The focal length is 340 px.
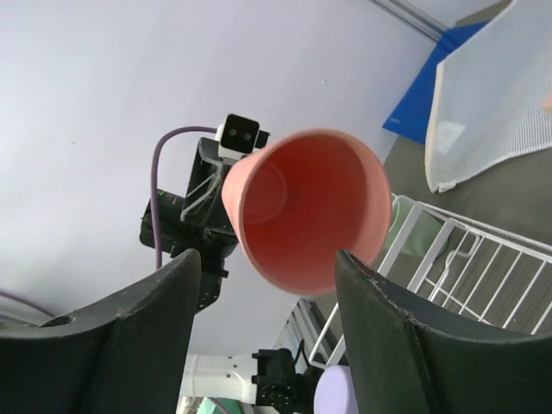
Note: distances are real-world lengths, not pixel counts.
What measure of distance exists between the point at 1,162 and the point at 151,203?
0.553 meters

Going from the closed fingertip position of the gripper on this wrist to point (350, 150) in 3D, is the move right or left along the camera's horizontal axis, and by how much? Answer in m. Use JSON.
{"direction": "right", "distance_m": 0.042}

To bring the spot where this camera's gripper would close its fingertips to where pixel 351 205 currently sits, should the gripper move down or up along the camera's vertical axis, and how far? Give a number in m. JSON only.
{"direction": "up", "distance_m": 0.023}

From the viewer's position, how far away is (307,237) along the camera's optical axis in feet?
0.733

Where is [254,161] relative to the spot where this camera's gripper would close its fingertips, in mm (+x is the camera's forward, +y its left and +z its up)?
(16, 7, 44)

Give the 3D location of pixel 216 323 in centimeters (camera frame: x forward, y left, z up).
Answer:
(88.1, 15.4, -29.8)

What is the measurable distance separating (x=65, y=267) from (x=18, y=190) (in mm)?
201

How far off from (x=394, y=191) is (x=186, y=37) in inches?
21.24

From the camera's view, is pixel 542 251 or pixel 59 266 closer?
pixel 542 251

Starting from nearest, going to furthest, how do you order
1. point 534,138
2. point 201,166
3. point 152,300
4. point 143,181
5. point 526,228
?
point 152,300 < point 201,166 < point 526,228 < point 534,138 < point 143,181

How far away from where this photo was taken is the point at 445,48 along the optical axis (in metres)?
0.719

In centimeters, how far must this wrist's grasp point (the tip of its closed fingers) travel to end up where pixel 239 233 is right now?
1.6

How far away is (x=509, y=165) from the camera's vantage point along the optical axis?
44.8 centimetres

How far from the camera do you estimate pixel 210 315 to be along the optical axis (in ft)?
2.862

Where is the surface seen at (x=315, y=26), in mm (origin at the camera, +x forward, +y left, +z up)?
(741, -87, 405)

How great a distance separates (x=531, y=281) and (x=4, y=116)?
0.942 m

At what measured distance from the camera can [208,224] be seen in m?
0.318

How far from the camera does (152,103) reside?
0.730 metres

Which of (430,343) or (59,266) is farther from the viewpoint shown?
(59,266)

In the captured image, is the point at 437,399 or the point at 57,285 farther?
the point at 57,285

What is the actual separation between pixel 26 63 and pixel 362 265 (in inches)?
32.83

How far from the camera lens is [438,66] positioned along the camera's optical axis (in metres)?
0.691

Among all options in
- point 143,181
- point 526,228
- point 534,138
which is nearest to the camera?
point 526,228

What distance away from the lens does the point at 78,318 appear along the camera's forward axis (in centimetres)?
7.4

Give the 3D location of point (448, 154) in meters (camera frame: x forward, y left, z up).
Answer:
(0.550, -0.282, 0.090)

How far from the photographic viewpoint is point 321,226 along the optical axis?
22.1cm

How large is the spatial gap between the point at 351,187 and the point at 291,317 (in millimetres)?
748
